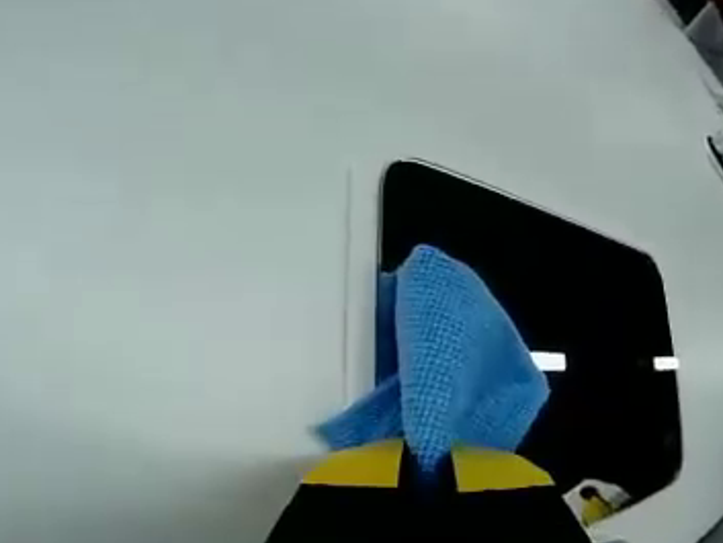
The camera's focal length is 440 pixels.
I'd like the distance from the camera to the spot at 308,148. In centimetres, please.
Maybe 16 cm.
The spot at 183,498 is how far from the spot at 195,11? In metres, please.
Estimated: 0.18 m.
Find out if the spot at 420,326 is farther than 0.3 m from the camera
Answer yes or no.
no
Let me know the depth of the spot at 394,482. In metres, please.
Approximately 0.09 m.
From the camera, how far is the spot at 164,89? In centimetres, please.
The camera is 14 cm from the spot at 164,89.
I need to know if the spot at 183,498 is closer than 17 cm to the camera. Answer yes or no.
yes
